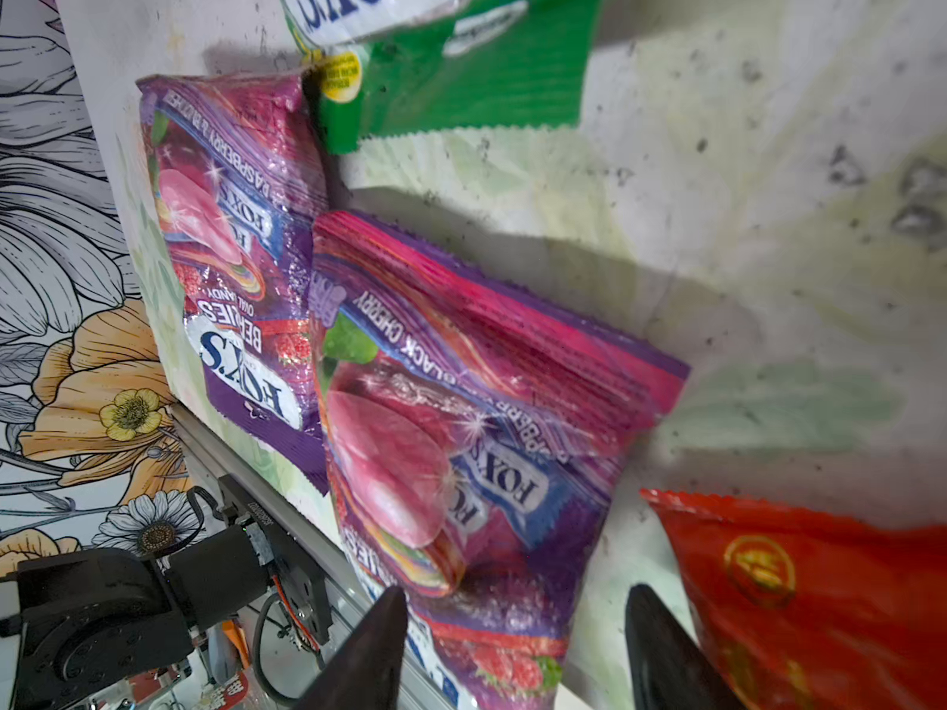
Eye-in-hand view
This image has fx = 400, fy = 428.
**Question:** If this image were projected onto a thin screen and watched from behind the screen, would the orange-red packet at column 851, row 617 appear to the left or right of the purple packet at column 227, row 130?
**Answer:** left

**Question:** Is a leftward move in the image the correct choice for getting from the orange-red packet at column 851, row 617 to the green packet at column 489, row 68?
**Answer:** yes

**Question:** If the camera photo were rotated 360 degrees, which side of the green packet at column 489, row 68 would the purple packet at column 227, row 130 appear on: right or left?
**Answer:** left

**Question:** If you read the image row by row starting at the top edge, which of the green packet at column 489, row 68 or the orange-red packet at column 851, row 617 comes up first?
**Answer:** the green packet

